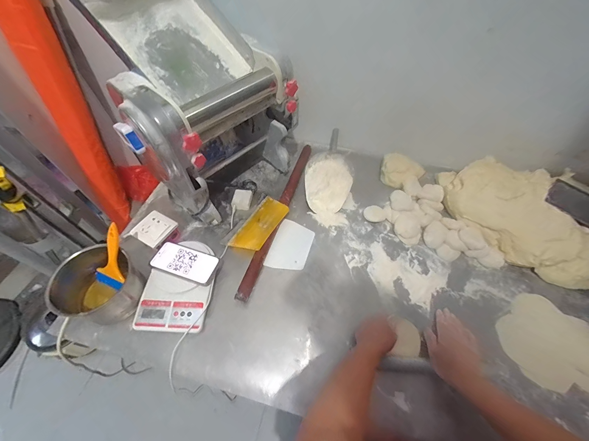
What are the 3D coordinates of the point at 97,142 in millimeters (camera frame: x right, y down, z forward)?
(-746, -295, 977)

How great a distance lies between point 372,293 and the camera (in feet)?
2.075

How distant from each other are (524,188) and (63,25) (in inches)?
57.33

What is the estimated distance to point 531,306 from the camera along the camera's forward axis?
0.626m

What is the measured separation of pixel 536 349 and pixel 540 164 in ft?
2.007

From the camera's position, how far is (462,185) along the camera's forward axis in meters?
0.723

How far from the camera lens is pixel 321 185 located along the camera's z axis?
2.566 ft

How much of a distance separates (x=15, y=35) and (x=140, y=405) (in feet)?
4.741

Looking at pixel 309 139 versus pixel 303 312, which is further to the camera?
pixel 309 139

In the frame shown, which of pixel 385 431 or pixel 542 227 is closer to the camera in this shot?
pixel 385 431

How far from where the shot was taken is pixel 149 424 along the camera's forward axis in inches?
46.25

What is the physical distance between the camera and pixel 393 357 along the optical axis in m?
0.536

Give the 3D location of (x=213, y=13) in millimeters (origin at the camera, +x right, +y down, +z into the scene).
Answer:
(-194, -494, 616)

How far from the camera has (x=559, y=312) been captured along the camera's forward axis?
62.0 centimetres

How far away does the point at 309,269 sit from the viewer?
0.661 metres

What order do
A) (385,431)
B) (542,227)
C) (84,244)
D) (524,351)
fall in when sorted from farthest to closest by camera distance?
1. (84,244)
2. (542,227)
3. (524,351)
4. (385,431)

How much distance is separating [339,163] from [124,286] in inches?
26.18

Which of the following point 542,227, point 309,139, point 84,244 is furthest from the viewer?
point 309,139

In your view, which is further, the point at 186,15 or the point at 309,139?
the point at 309,139

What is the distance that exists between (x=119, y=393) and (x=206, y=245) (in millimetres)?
1113

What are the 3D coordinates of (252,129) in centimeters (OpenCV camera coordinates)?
(-13.2, -28.6, 80.7)

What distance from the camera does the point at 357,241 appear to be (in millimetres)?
709

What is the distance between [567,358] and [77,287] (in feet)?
3.465
